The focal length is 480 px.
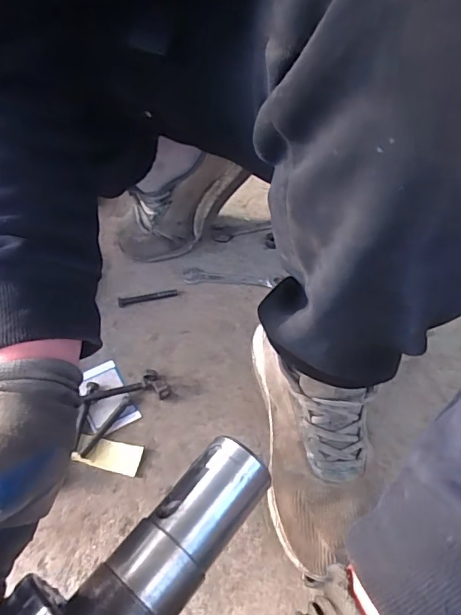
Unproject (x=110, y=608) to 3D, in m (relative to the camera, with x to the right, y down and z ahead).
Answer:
(-0.060, 0.150, 0.241)

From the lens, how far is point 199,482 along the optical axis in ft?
0.928

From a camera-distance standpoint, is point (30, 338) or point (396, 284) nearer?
point (396, 284)

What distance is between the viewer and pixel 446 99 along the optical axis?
157 mm

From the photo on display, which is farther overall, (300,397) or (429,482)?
(300,397)

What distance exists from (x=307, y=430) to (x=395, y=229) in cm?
30.8

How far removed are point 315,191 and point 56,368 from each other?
185mm

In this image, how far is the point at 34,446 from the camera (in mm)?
258

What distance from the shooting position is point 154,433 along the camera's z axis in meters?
0.564

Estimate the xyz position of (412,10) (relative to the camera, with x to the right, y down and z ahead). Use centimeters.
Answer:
(5.6, -9.1, 14.8)

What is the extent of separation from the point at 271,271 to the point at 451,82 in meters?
0.571

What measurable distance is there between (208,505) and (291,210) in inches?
6.71

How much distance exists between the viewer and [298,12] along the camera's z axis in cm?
19.3

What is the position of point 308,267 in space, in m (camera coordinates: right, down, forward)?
(0.045, -0.024, 0.283)

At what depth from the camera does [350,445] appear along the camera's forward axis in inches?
18.97

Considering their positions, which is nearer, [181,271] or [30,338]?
[30,338]

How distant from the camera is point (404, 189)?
189mm

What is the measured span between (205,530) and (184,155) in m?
0.470

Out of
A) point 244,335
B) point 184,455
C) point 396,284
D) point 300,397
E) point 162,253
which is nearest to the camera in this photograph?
point 396,284

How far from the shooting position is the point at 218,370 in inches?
24.32

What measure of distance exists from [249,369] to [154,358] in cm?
12.4

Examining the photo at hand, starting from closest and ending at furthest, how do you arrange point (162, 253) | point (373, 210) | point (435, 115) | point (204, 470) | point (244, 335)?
point (435, 115) → point (373, 210) → point (204, 470) → point (244, 335) → point (162, 253)

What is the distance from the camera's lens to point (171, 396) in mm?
583
